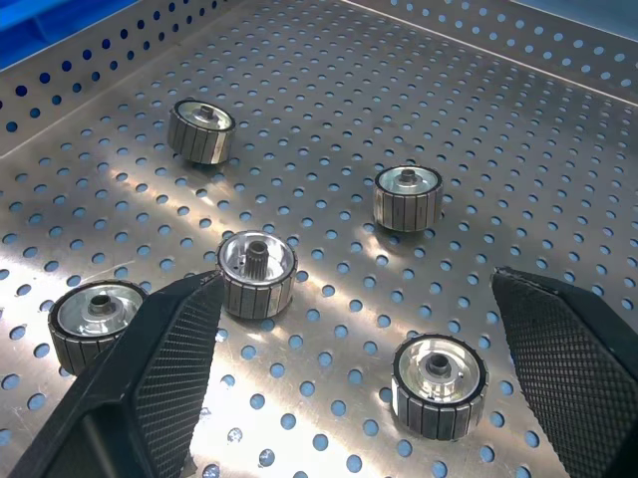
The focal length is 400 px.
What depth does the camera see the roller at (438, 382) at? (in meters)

Seen from the camera, the roller at (438, 382) lies at a depth of 0.163 meters.

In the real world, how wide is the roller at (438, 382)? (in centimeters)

The estimated width of the roller at (438, 382) is 3.7 centimeters.

